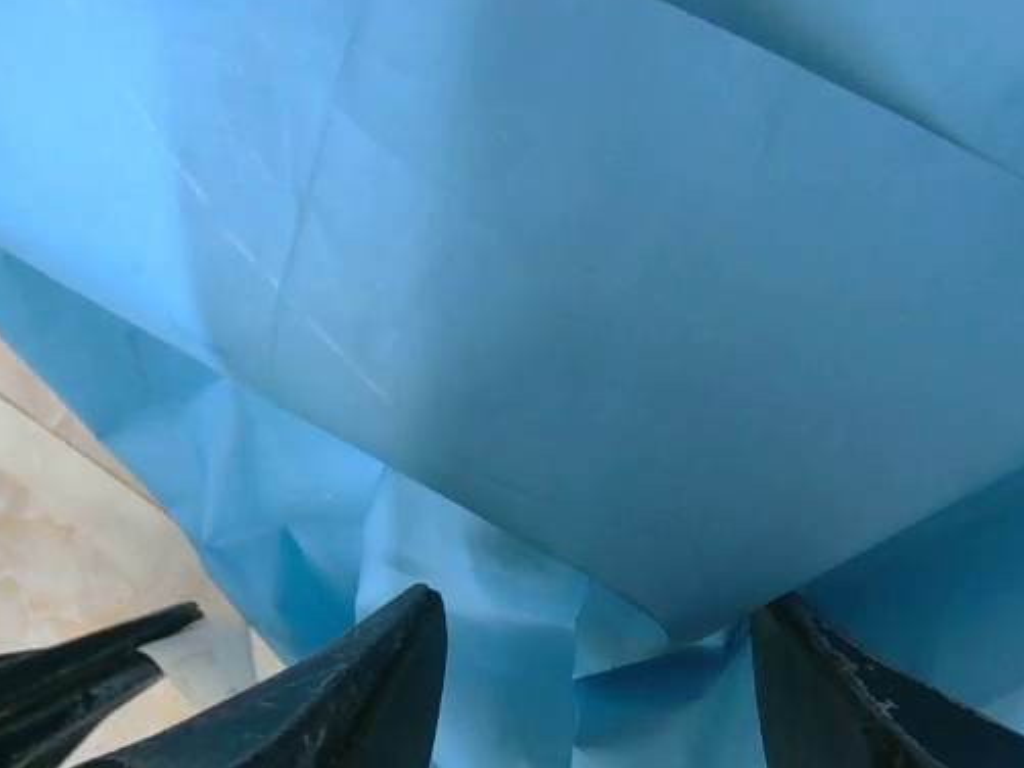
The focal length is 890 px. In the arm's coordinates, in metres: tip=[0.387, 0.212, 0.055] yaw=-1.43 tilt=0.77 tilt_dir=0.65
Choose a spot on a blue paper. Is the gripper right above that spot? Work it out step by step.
Blue paper: at (612, 305)
Spot straight below the gripper: (598, 601)
Error right in the picture ≈ 0.013 m
Error up in the picture ≈ 0.050 m
Picture right, in the arm's axes = (cos(yaw), sin(yaw)) = (cos(-1.43), sin(-1.43)) = (0.140, -0.990)
Picture up, in the arm's axes = (-sin(yaw), cos(yaw)) = (0.990, 0.140)
Move = error right × picture right + error up × picture up = 0.013 × (0.140, -0.990) + 0.050 × (0.990, 0.140) = (0.051, -0.006) m
Goal = tip + move = (0.387, 0.212) + (0.051, -0.006) = (0.438, 0.206) m
Distance to move = √(0.051² + (-0.006)²) = 0.051 m
Lined up (within 0.02 m)? 0.051 ≥ 0.02, so no
